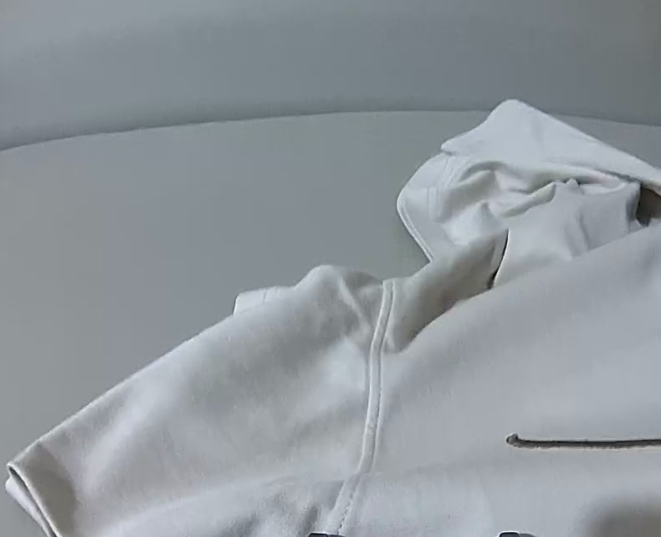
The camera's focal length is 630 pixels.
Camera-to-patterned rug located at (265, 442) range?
Not in view.
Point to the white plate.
Not in view.
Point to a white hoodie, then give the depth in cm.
(540, 380), 21.3 centimetres
